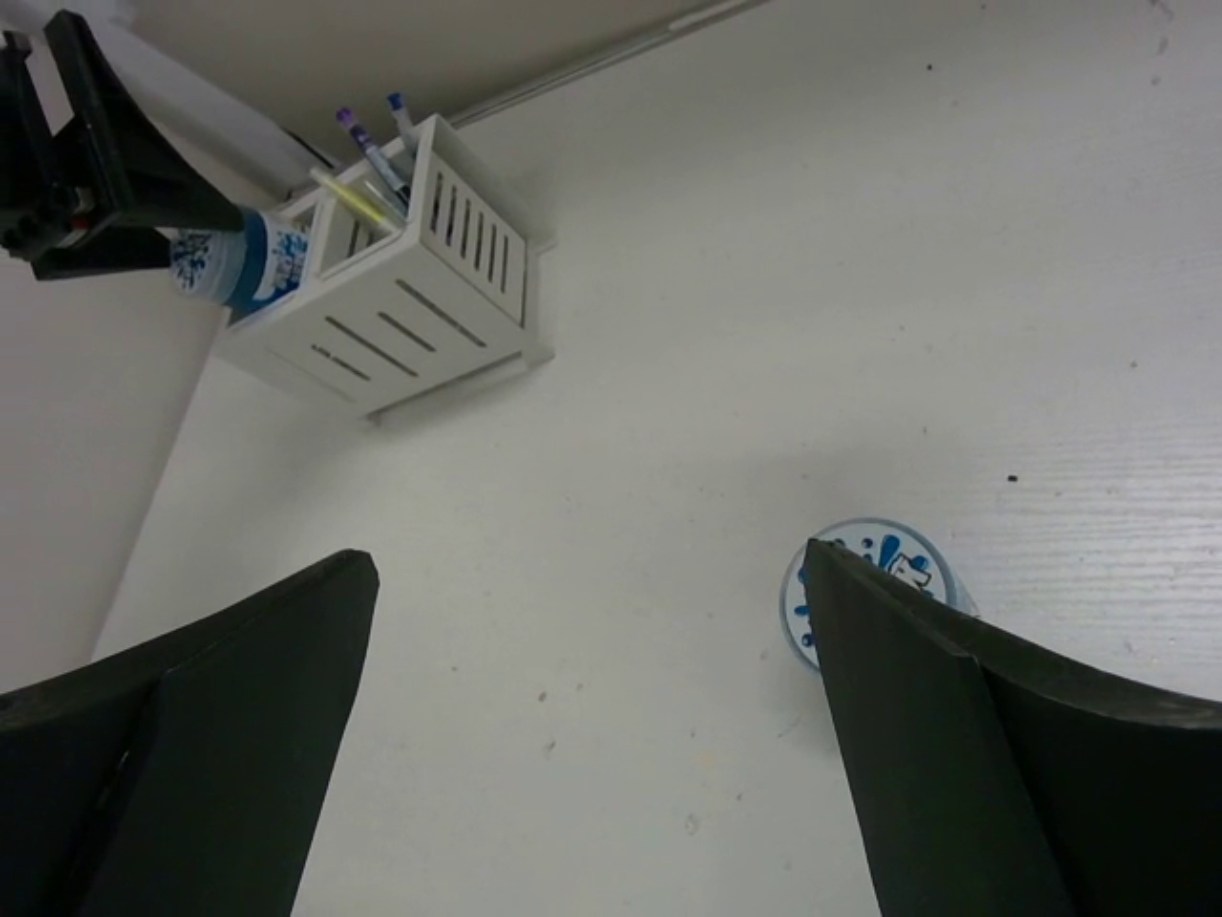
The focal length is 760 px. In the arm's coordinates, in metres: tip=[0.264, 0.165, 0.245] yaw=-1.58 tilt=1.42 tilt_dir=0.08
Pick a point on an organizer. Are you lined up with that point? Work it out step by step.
Organizer: pixel (392, 316)
Going straight down, the gripper lands at: (889, 733)
Offset right in the image ≈ -0.218 m
Offset up in the image ≈ 0.246 m
Image right, in the arm's axes = (cos(yaw), sin(yaw)) = (cos(-1.58), sin(-1.58)) = (-0.009, -1.000)
Image up, in the arm's axes = (-sin(yaw), cos(yaw)) = (1.000, -0.009)
Move = offset right × image right + offset up × image up = -0.218 × (-0.009, -1.000) + 0.246 × (1.000, -0.009) = (0.248, 0.216) m
Goal = tip + move = (0.264, 0.165) + (0.248, 0.216) = (0.512, 0.381) m
Length of the move = √(0.248² + 0.216²) = 0.329 m
Lined up (within 0.02 m)? 0.329 ≥ 0.02, so no
